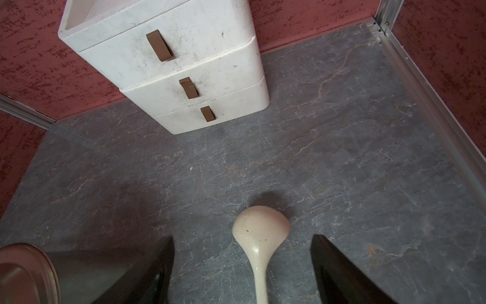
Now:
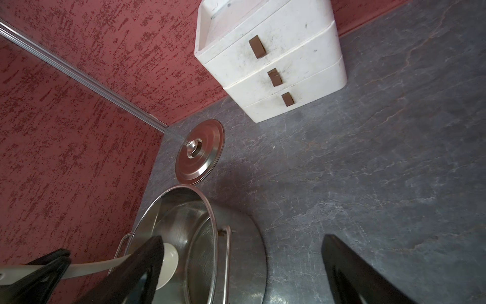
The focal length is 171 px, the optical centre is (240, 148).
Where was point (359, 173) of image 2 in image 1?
[273, 207]
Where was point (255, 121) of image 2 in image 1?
[172, 132]
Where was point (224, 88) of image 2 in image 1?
[121, 90]
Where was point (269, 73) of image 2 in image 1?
[181, 82]
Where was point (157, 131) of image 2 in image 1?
[34, 127]
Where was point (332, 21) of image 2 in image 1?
[252, 37]
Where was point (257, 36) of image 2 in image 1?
[157, 32]
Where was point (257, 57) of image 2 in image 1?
[161, 59]
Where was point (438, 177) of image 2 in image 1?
[336, 216]
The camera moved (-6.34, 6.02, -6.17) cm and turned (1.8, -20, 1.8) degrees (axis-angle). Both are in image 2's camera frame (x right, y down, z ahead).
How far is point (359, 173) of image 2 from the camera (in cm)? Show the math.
In image 1: (273, 207)
Lens distortion: small
With the camera's turn undone = (273, 207) rotated by (-1.8, 20, -1.8) degrees = (346, 220)
Disparity in y = 220 - 173 = 47 px
Pixels from centre = 220 - 148 = 72 px
Depth = (focal length × move down - pixels from centre × move ahead) / disparity = (171 × 6.02 - 72 × (-6.17)) / 47 = (1029.42 - (-444.24)) / 47 = 1473.66 / 47 = 31.4 cm
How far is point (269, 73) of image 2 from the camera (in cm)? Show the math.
In image 1: (181, 82)
Lens distortion: small, but non-square pixels can throw off triangulation
Estimated depth ≈ 38.4 cm
